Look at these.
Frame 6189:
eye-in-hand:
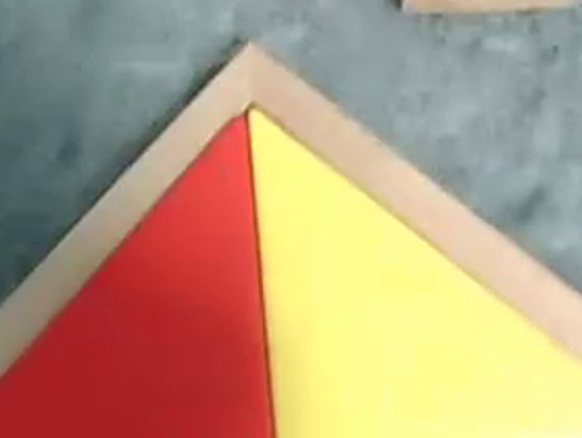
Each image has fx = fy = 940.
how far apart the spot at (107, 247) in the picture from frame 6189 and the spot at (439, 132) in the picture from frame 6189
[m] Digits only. 0.069
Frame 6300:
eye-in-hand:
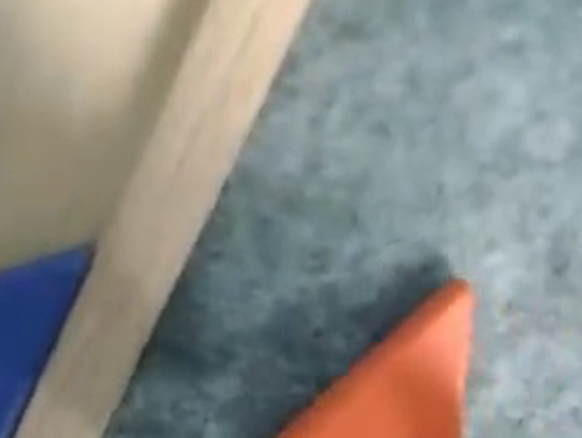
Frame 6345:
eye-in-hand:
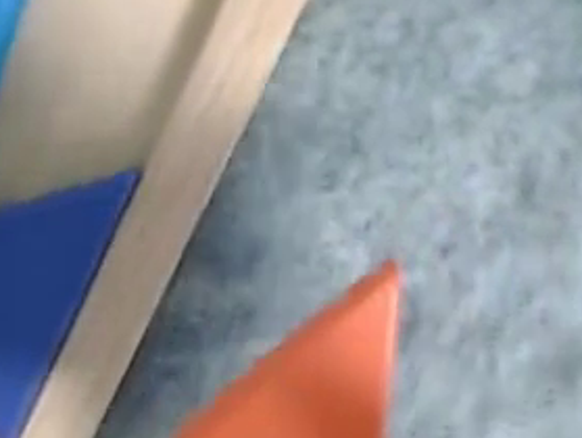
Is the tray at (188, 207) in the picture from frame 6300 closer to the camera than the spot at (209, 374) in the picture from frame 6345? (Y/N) Y
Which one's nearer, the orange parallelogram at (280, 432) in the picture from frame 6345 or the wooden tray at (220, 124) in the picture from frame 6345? orange parallelogram
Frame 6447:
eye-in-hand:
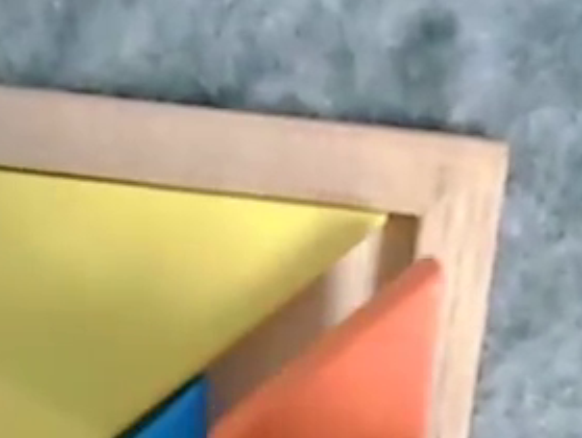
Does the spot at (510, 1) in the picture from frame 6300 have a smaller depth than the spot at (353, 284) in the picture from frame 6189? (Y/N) Y
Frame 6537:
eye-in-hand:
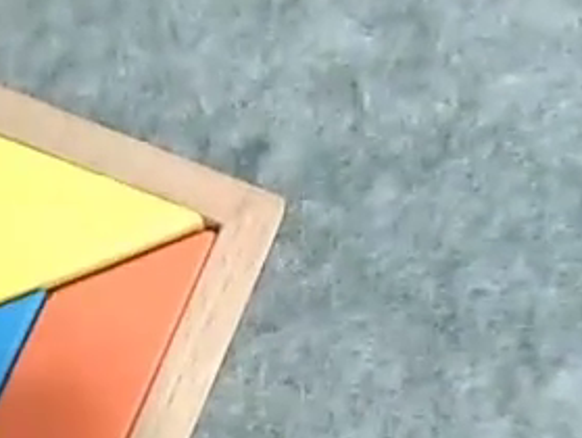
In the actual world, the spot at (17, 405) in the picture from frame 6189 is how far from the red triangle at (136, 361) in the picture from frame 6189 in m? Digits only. 0.022
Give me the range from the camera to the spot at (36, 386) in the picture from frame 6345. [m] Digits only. 0.143
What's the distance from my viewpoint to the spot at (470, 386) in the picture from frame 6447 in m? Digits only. 0.122
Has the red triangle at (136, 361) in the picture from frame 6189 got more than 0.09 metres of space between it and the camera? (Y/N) Y
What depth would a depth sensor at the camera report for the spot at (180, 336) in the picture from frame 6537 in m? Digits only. 0.182
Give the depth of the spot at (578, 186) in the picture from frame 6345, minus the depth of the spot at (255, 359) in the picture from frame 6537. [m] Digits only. -0.045
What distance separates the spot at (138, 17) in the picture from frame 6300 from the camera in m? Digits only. 0.113
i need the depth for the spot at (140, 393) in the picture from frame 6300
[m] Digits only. 0.124
